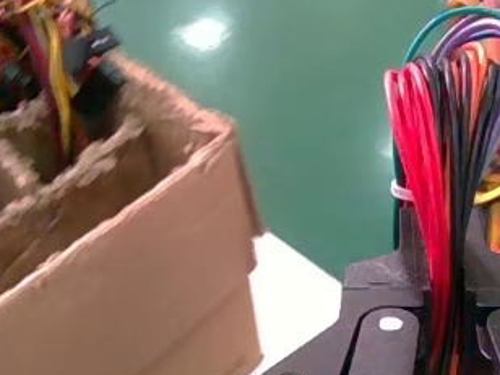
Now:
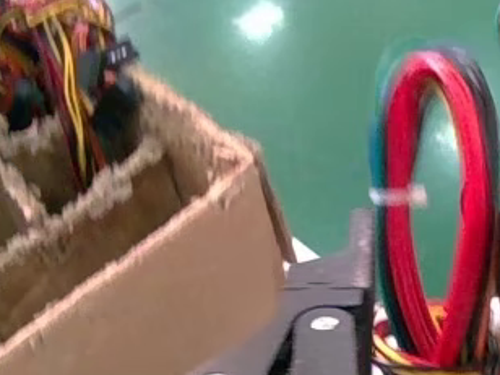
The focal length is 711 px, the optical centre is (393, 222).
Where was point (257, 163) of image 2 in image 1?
[232, 135]
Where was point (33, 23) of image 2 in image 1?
[19, 11]
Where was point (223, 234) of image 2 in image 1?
[202, 197]
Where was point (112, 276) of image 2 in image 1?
[107, 231]
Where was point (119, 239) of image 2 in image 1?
[100, 206]
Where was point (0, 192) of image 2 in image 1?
out of view
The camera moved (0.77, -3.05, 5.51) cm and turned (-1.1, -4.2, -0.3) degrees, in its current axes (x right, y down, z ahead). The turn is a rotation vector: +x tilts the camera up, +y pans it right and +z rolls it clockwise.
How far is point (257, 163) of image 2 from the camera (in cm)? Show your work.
Match in image 1: (232, 135)
Lens distortion: small
Corrected for the turn = (232, 135) rotated by (1.1, 4.2, 0.3) degrees = (286, 122)
Parallax in y = 122 - 163 = -41 px
Pixels from centre = 122 - 222 = -100 px
Depth = (focal length * move down - pixels from centre * move ahead) / parallax = (711 * (-3.05) - (-100) * 5.51) / (-41) = (-2168.55 - (-551)) / (-41) = -1617.55 / (-41) = 39.5 cm
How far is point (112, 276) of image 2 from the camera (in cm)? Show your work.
Match in image 1: (107, 231)
Lens distortion: small
Corrected for the turn = (107, 231) rotated by (1.1, 4.2, 0.3) degrees = (166, 216)
Parallax in y = 216 - 276 = -60 px
Pixels from centre = 216 - 222 = -6 px
Depth = (focal length * move down - pixels from centre * move ahead) / parallax = (711 * (-3.05) - (-6) * 5.51) / (-60) = (-2168.55 - (-33.06)) / (-60) = -2135.49 / (-60) = 35.6 cm
